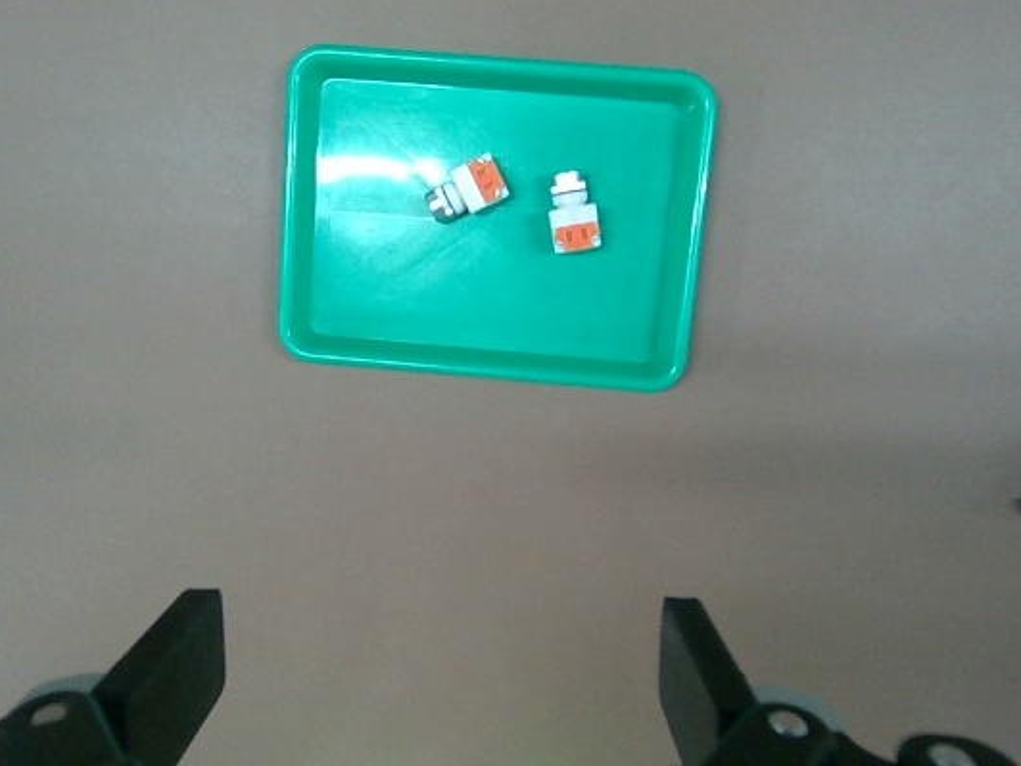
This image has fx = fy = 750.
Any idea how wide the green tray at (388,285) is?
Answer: 0.334 meters
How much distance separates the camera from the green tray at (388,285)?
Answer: 0.632 meters
